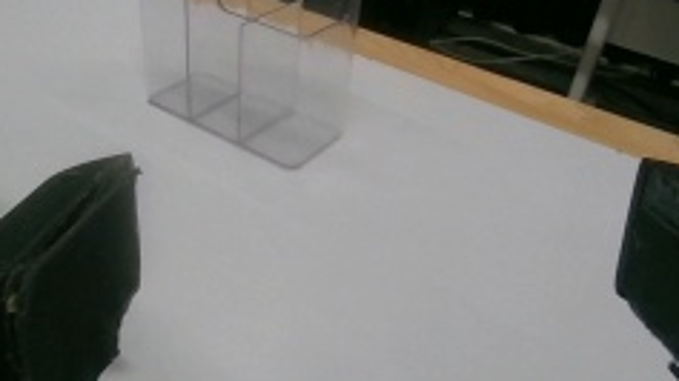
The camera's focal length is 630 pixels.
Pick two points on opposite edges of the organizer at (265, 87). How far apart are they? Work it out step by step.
Physical span ≈ 13.4 cm
Edges: (142, 20), (348, 82)
Span in pixels = √((348 − 142)² + (82 − 20)²) = 215 px
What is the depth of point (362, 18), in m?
1.741
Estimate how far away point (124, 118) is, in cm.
40.8
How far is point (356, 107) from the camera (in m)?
0.447
